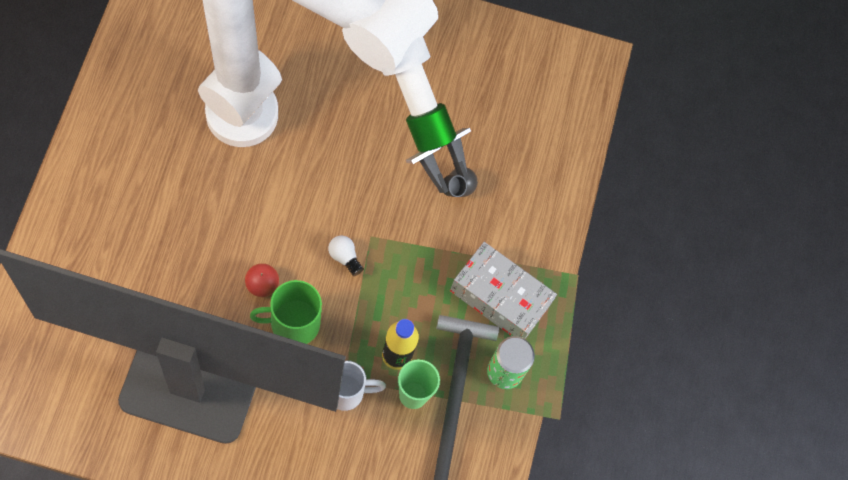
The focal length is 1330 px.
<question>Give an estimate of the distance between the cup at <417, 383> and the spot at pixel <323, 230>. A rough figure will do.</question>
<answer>0.3 metres</answer>
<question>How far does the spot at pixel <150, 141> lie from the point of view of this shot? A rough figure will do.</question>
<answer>2.5 metres</answer>
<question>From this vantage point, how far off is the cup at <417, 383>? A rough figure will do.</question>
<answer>2.4 metres</answer>
